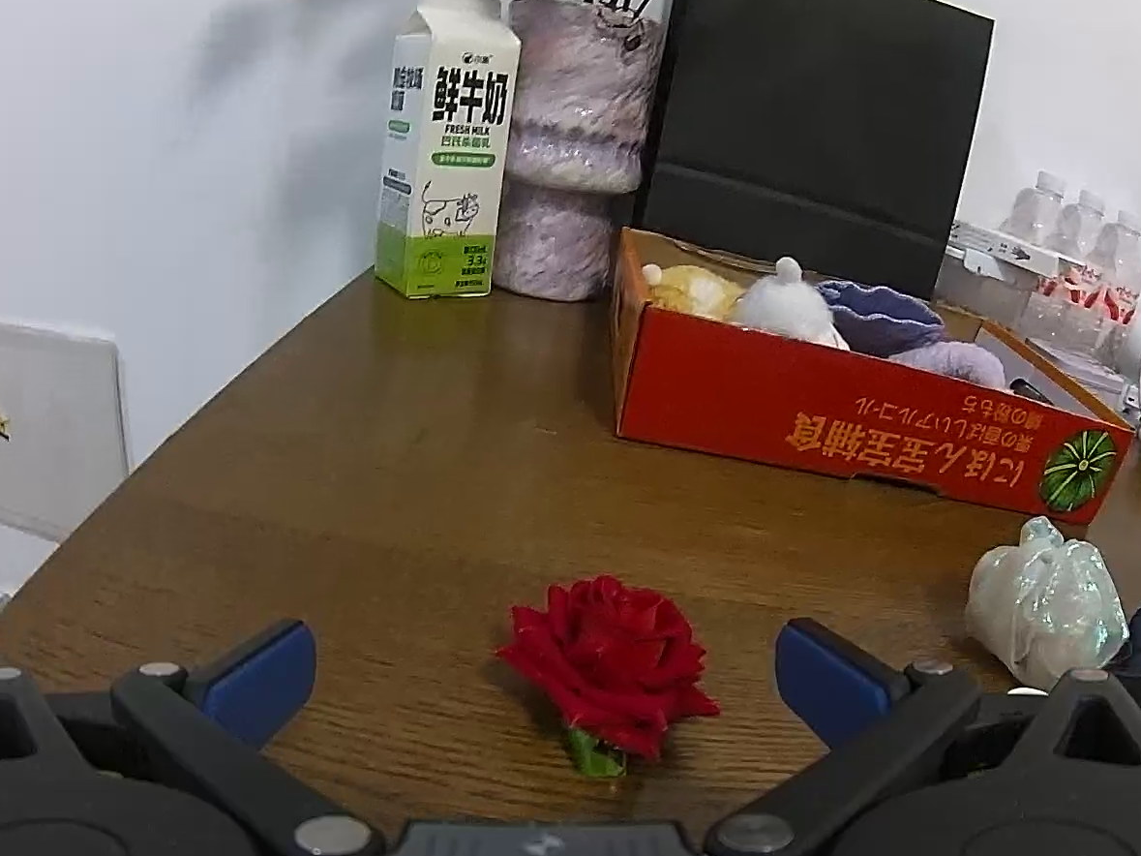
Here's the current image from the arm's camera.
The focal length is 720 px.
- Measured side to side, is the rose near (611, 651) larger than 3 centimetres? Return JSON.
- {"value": true}
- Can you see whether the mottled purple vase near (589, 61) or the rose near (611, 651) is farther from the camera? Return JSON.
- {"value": "mottled purple vase"}
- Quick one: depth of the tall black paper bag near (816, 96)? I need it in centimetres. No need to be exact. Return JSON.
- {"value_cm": 49}
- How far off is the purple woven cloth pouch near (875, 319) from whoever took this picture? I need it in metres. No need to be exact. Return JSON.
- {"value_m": 0.37}
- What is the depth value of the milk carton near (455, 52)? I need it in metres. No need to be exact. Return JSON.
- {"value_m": 0.45}
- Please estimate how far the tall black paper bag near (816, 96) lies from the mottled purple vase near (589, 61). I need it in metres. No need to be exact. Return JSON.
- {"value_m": 0.18}
